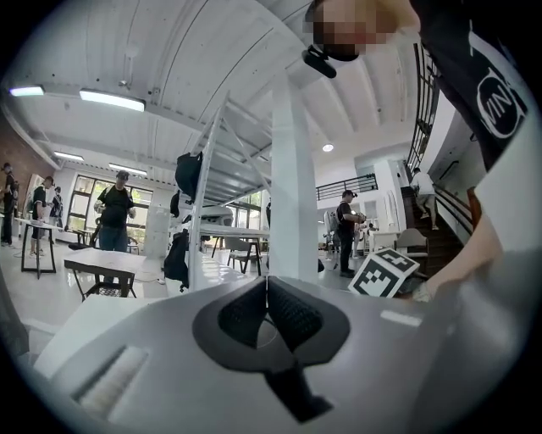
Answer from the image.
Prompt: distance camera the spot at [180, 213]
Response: 113.4 cm

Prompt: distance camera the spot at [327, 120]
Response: 379.7 cm

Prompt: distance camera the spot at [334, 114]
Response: 349.1 cm

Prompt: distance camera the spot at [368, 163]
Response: 464.2 cm

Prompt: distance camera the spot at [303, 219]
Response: 69.4 cm

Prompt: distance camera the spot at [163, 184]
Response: 396.5 cm

